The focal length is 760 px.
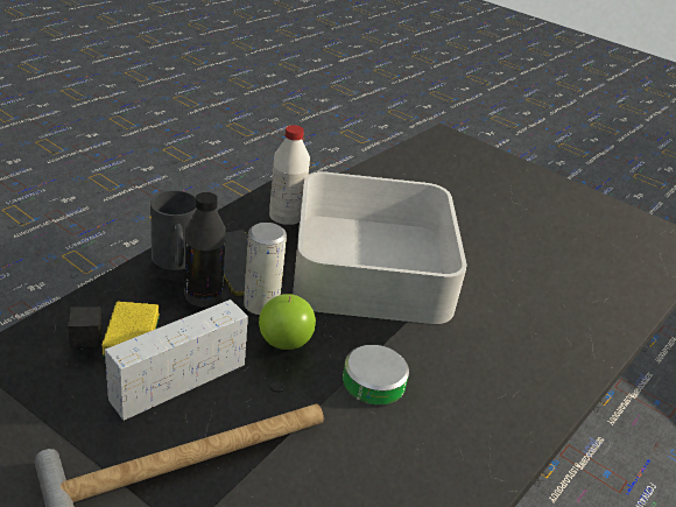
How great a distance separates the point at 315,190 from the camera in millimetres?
1310

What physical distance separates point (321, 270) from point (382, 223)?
0.291 m

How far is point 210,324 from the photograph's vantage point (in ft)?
3.124

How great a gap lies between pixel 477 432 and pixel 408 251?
1.283 feet

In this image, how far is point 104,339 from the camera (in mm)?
995

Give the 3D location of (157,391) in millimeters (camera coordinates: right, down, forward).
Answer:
(-222, 170, 934)

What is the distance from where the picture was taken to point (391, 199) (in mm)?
1326

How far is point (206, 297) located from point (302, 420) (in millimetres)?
265

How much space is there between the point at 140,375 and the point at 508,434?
1.540ft

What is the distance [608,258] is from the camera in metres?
1.357

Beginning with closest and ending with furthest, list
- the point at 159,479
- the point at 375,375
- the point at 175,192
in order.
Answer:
the point at 159,479 < the point at 375,375 < the point at 175,192

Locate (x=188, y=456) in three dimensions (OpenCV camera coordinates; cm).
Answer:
(-17.1, 23.2, 86.6)

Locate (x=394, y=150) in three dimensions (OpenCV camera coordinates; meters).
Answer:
(0.118, -0.214, 1.595)

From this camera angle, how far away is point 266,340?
3.443 ft

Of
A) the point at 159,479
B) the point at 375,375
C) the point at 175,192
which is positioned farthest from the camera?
the point at 175,192

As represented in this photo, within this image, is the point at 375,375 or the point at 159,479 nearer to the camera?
the point at 159,479

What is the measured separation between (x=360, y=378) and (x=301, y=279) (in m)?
0.199

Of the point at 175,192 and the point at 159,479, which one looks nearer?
the point at 159,479

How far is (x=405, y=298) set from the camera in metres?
1.119

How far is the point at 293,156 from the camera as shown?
1.248m

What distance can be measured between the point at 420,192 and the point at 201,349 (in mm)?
533

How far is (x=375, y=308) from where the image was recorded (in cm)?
113.0
